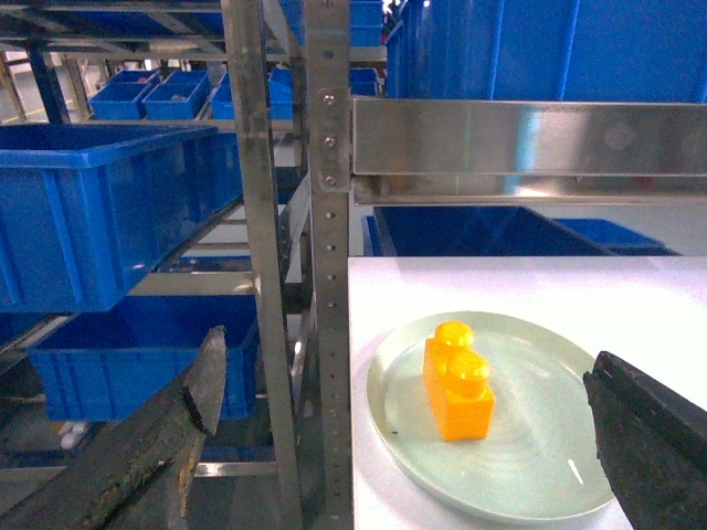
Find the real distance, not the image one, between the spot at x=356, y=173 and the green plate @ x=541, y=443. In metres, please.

0.281

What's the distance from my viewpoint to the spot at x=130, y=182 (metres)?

0.511

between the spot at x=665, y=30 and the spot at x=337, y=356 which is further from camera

spot at x=337, y=356

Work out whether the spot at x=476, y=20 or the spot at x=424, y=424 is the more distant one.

spot at x=476, y=20

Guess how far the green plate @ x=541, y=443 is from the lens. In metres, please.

0.292

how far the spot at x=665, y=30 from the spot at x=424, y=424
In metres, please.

0.405

